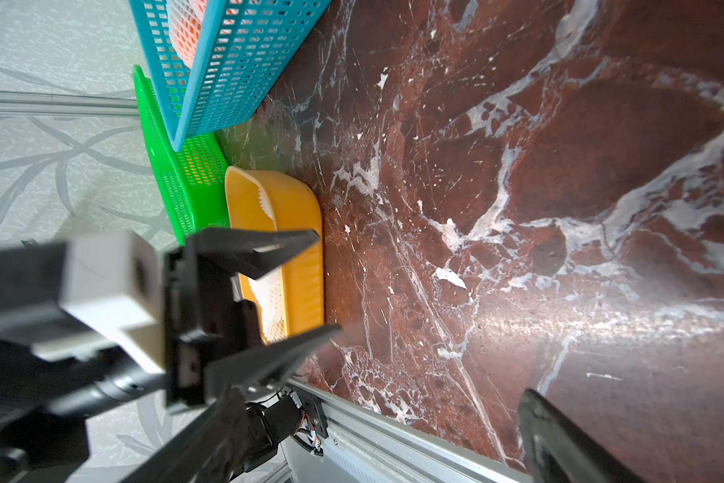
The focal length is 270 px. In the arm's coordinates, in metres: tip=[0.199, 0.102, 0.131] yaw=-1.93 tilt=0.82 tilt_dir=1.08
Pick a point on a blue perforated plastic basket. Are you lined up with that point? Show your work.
Blue perforated plastic basket: pixel (254, 32)
Spot straight below the gripper: (524, 277)
Offset right in the image: about -0.218 m
Offset up in the image: about 0.153 m
Image right, in the arm's axes = (cos(yaw), sin(yaw)) = (cos(-1.93), sin(-1.93)) = (-0.352, -0.936)
Image up, in the arm's axes = (-sin(yaw), cos(yaw)) = (0.936, -0.352)
Move = offset right * image right + offset up * image up = -0.218 * (-0.352, -0.936) + 0.153 * (0.936, -0.352) = (0.220, 0.150) m
New position = tip + move = (0.199, 0.102) + (0.220, 0.150) = (0.419, 0.252) m
Length of the move = sqrt(0.220^2 + 0.150^2) = 0.266 m
Lined up (within 0.02 m)? 0.266 >= 0.02, so no
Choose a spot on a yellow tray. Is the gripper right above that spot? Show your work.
Yellow tray: pixel (292, 199)
Spot straight below the gripper: (524, 277)
Offset right in the image: about -0.234 m
Offset up in the image: about 0.016 m
Image right, in the arm's axes = (cos(yaw), sin(yaw)) = (cos(-1.93), sin(-1.93)) = (-0.352, -0.936)
Image up, in the arm's axes = (-sin(yaw), cos(yaw)) = (0.936, -0.352)
Move = offset right * image right + offset up * image up = -0.234 * (-0.352, -0.936) + 0.016 * (0.936, -0.352) = (0.097, 0.213) m
New position = tip + move = (0.199, 0.102) + (0.097, 0.213) = (0.296, 0.315) m
Length of the move = sqrt(0.097^2 + 0.213^2) = 0.234 m
Lined up (within 0.02 m)? 0.234 >= 0.02, so no
